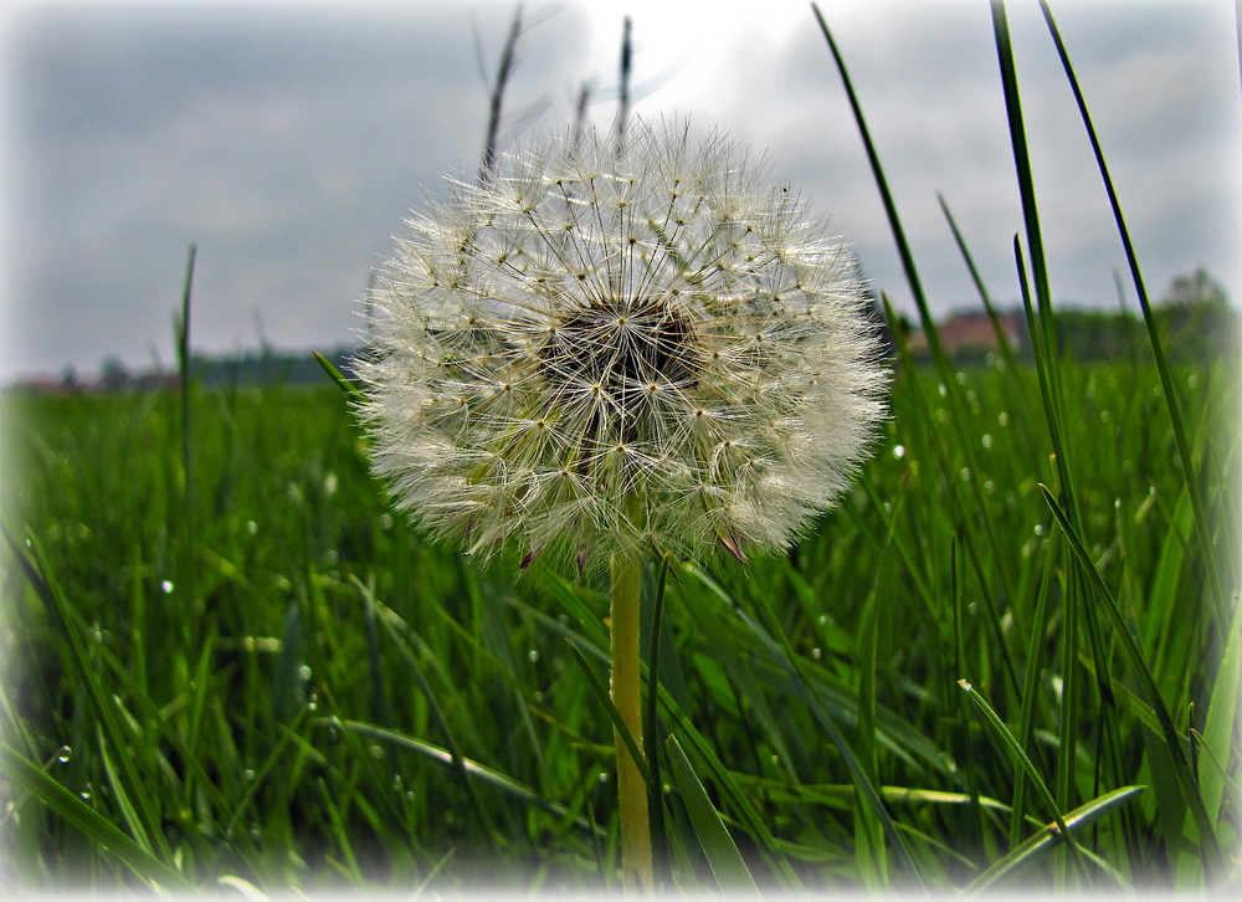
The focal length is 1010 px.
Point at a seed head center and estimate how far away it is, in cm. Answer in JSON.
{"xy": [619, 348], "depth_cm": 9.8}
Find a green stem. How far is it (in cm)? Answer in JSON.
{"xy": [631, 719], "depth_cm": 8.4}
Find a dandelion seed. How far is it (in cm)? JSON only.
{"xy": [619, 354], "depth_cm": 9.7}
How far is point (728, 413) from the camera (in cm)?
9.7
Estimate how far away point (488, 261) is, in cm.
10.6
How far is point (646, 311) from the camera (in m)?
0.10
